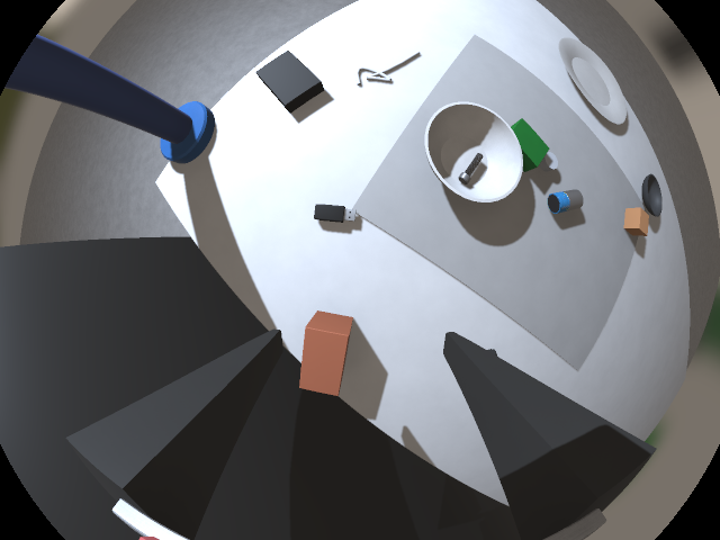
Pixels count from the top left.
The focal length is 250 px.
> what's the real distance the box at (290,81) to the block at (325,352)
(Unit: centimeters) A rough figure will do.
Around 30 centimeters, point to point.
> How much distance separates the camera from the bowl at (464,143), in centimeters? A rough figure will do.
That's 24 centimeters.
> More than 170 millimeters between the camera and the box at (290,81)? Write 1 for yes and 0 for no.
1
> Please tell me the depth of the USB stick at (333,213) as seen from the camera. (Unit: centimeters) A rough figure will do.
It's 25 centimeters away.
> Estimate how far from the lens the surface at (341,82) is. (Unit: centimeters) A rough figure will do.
About 24 centimeters from the camera.
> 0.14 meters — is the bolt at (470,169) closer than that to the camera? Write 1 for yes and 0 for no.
0
